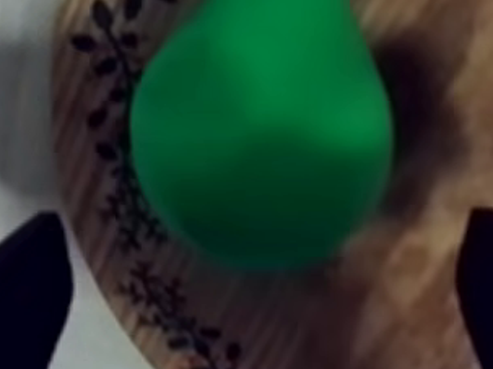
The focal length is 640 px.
Edge to edge, the pear spans 2.4in.
